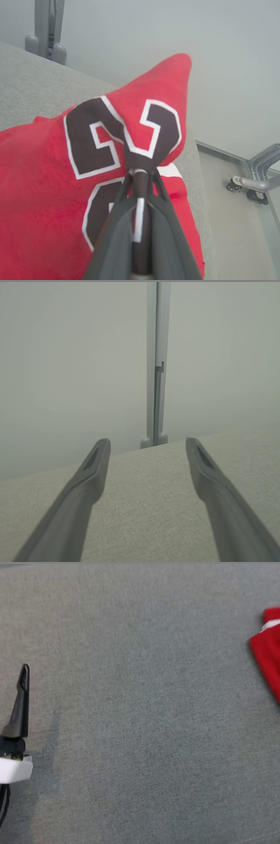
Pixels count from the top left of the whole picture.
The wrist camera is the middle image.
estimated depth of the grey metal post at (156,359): 62.7 cm
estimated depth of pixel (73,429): 58.4 cm
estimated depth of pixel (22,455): 55.1 cm
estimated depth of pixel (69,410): 56.1 cm
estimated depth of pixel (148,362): 61.0 cm
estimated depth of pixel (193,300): 59.3 cm
